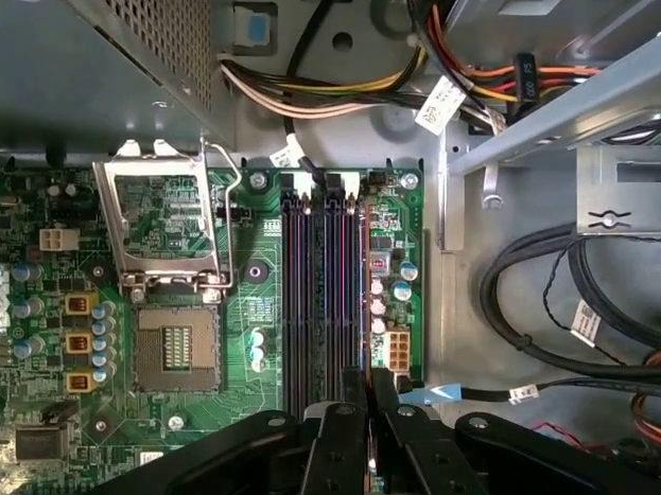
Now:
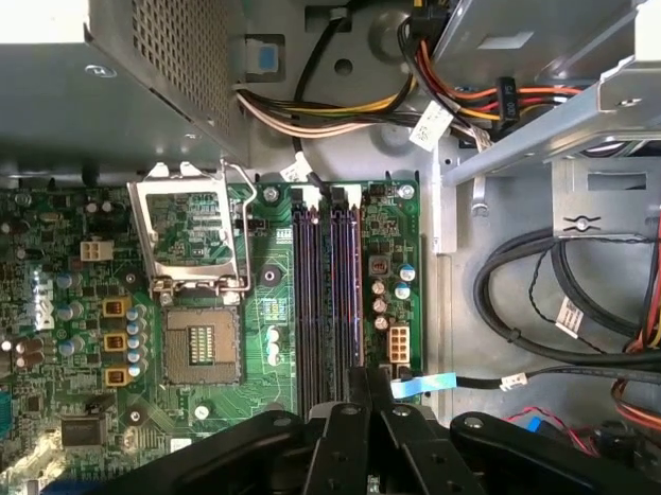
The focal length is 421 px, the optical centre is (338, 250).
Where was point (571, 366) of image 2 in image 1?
[586, 378]
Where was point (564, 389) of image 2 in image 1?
[579, 404]
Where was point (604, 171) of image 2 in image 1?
[635, 160]
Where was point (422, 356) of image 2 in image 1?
[423, 365]
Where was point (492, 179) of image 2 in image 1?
[504, 170]
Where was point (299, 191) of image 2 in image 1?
[290, 177]
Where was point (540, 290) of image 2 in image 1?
[555, 294]
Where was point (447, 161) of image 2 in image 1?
[454, 149]
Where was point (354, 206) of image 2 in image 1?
[352, 195]
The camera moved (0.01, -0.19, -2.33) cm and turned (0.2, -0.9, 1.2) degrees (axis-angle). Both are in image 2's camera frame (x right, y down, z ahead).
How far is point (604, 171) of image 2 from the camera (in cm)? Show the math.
In image 1: (635, 160)
Lens distortion: small
With the camera's turn undone = (635, 160) rotated by (-0.2, 0.9, -1.2) degrees = (643, 154)
Disparity in x = 643 - 604 = 39 px
Pixels from centre = 643 - 338 = 305 px
Depth = (focal length · move right - pixels from centre · move ahead) / disparity = (421 · 0.01 - 305 · (-2.33)) / 39 = (4.21 - (-710.65)) / 39 = 714.86 / 39 = 18.3 cm
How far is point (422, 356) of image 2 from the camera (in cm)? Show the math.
In image 1: (423, 365)
Lens distortion: small
With the camera's turn undone = (423, 365) rotated by (-0.2, 0.9, -1.2) degrees = (432, 365)
Disparity in x = 432 - 422 = 10 px
Pixels from centre = 432 - 338 = 94 px
Depth = (focal length · move right - pixels from centre · move ahead) / disparity = (421 · 0.01 - 94 · (-2.33)) / 10 = (4.21 - (-219.02)) / 10 = 223.23 / 10 = 22.3 cm
